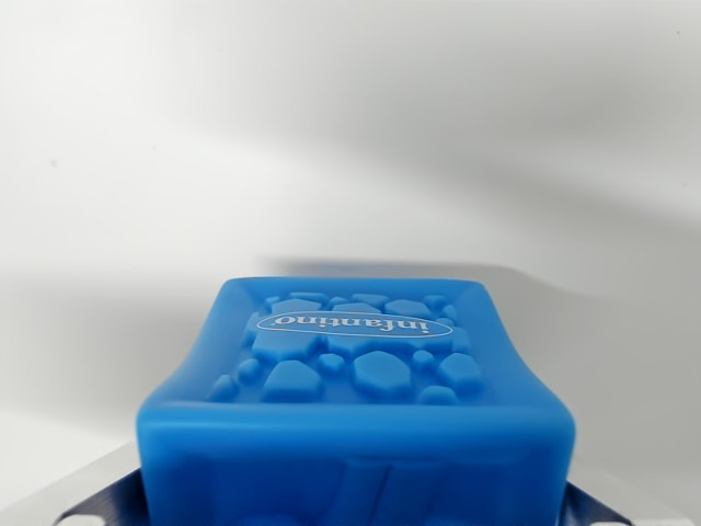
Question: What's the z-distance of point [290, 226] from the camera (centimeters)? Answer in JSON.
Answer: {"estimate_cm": 13.0}

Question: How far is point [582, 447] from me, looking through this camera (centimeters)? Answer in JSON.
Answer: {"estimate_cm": 14.6}

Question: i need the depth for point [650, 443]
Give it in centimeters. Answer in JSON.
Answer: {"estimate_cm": 14.6}

